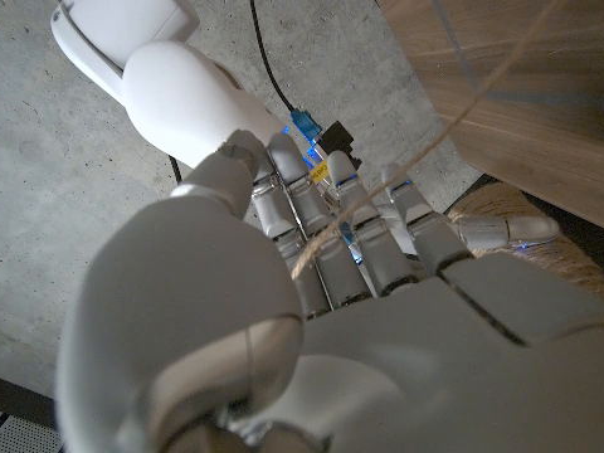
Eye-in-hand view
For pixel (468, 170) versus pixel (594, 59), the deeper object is pixel (468, 170).
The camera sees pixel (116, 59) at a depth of 20.2cm.
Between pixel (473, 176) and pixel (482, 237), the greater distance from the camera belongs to pixel (473, 176).
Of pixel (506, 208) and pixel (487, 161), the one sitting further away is pixel (487, 161).
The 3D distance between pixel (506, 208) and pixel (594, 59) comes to 25.1cm.
